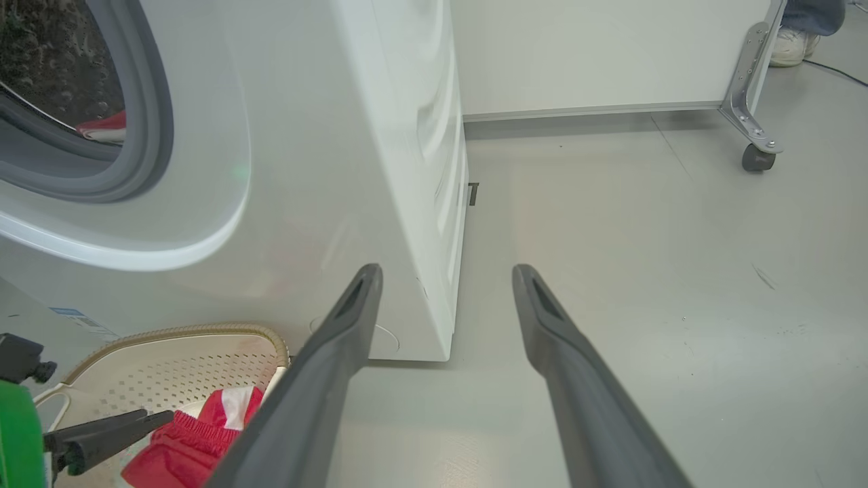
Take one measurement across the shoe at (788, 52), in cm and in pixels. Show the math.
Real span ~ 10.7 cm
Edge pixels: (785, 67), (794, 29)
Apparent span = sqrt((794 - 785)**2 + (67 - 29)**2) = 39 px
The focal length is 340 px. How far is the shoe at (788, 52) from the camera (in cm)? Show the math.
Depth = focal length * real span / apparent span = 340 * 10.7 / 39 = 93.3 cm
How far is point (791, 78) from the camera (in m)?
0.874
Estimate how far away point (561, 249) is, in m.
0.580
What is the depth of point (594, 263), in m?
0.547
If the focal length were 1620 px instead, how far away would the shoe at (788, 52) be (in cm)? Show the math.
Depth = focal length * real span / apparent span = 1620 * 10.7 / 39 = 444.5 cm
